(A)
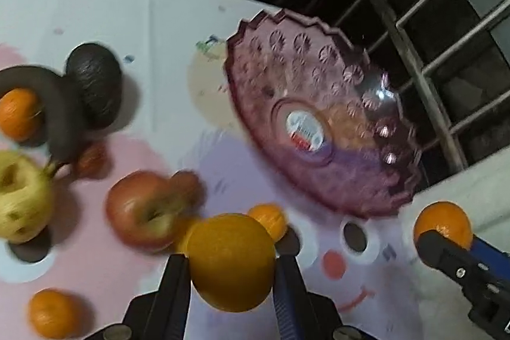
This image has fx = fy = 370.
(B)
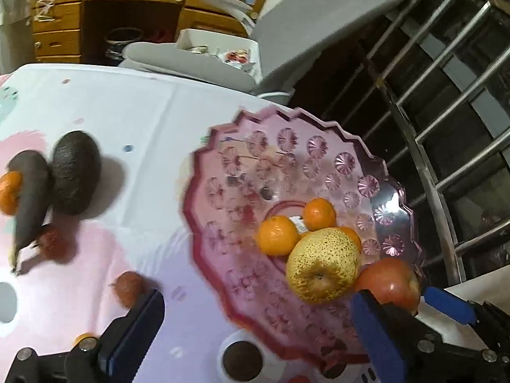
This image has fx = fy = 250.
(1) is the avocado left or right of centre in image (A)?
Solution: left
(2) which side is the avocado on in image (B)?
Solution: left
